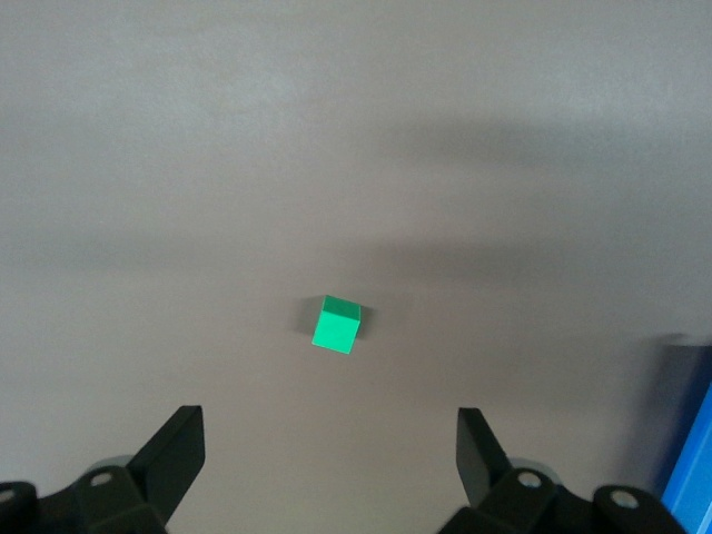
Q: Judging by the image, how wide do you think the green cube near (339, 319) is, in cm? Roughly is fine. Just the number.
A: 4
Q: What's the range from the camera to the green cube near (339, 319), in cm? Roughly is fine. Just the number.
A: 38
